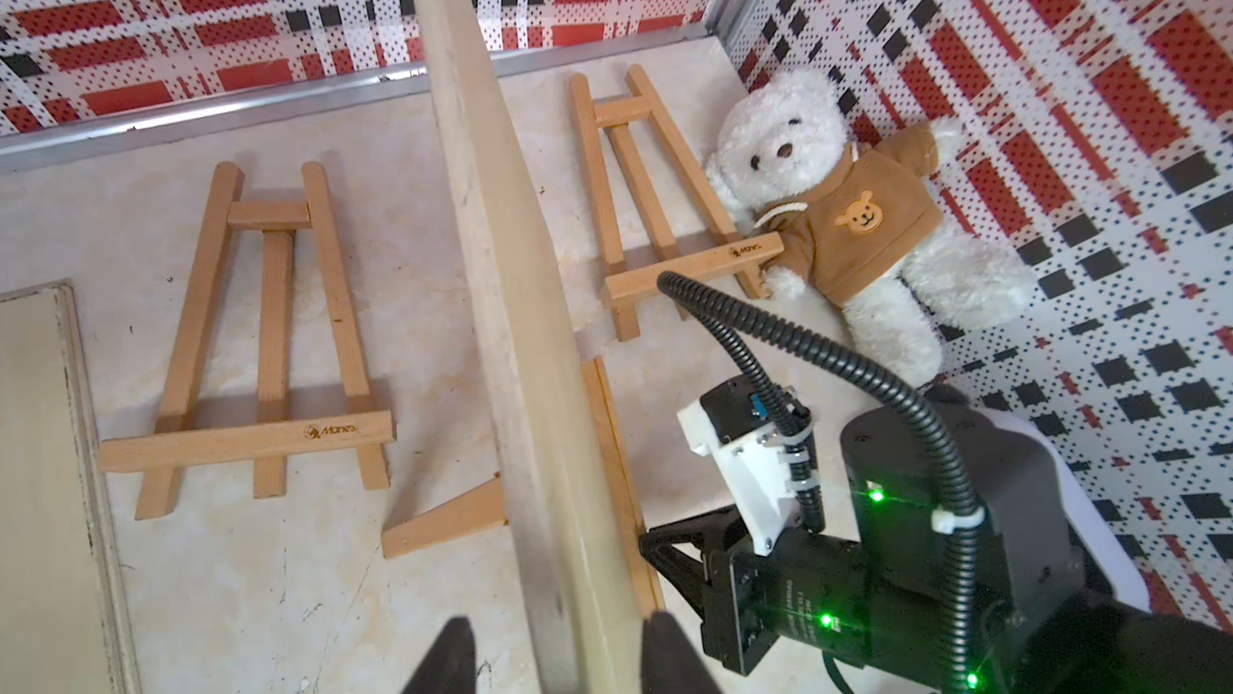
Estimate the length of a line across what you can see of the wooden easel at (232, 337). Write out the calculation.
Physical size ≈ 23.0 cm
Opposite edges: (212, 180), (248, 459)
Apparent size = √((248 - 212)² + (459 - 180)²) = 281 px
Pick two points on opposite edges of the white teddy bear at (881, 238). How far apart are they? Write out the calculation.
Physical size ≈ 29.4 cm
Opposite edges: (791, 70), (942, 349)
Apparent size = √((942 - 791)² + (349 - 70)²) = 317 px
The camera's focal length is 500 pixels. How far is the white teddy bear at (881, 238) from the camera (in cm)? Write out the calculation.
Depth = focal length × physical size / apparent size = 500 × 29.4 / 317 = 46.4 cm
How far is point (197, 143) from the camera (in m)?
0.466
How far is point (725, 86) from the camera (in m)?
0.608
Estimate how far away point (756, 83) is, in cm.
66.4
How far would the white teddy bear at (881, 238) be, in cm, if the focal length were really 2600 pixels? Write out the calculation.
Depth = focal length × physical size / apparent size = 2600 × 29.4 / 317 = 241.1 cm
